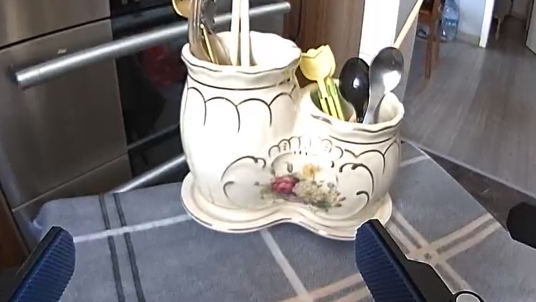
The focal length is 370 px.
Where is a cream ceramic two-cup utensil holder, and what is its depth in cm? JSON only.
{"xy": [267, 160], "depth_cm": 24.7}
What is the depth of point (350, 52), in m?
1.015
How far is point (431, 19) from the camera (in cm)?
178.9
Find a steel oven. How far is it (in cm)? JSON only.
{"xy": [65, 68], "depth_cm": 37.8}
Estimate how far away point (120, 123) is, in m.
0.520
